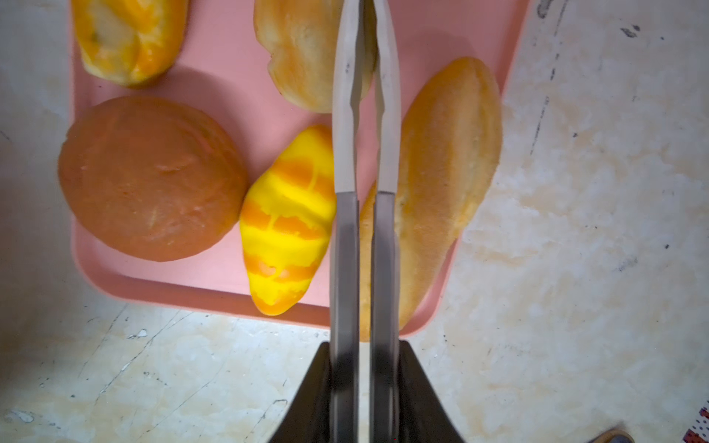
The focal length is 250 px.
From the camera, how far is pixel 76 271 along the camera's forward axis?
0.596 feet

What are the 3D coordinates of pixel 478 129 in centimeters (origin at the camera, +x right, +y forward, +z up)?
(6.9, 14.4, 4.8)

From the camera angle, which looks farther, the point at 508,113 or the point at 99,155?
the point at 508,113

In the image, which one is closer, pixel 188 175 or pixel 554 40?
pixel 188 175

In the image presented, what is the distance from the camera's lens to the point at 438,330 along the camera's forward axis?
0.229 metres

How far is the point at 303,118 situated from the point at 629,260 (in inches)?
12.69

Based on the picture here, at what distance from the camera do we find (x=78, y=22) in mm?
128

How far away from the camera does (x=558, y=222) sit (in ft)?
0.721

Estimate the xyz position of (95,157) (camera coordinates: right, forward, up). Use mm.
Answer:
(-133, 125, 28)

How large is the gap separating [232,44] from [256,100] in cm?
3.3

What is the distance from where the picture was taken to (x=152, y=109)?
132 millimetres

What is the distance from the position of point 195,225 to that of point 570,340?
343mm

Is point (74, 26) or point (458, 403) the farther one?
point (458, 403)

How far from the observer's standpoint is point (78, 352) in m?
0.194

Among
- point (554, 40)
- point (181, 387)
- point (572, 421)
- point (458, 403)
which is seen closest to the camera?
point (554, 40)

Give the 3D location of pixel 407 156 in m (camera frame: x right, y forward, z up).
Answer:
(0.029, 0.148, 0.034)

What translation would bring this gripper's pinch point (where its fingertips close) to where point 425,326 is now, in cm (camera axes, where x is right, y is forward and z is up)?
(5.7, 11.6, -3.7)

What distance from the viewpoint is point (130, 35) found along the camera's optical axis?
5.26 inches

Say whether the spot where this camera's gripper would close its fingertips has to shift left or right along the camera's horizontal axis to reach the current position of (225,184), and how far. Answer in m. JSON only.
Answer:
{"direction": "left", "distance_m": 0.078}

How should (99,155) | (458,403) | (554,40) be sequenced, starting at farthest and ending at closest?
(458,403) > (554,40) > (99,155)

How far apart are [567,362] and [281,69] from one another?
35.5 cm

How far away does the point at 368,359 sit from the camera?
217 mm

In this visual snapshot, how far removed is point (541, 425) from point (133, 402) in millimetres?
400

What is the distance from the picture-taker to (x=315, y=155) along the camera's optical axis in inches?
6.07

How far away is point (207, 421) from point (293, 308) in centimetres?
13.2

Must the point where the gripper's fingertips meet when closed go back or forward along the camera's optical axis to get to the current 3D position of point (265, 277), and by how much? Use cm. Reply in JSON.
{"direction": "forward", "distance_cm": 6.5}

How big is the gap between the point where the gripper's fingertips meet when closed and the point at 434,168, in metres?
0.101
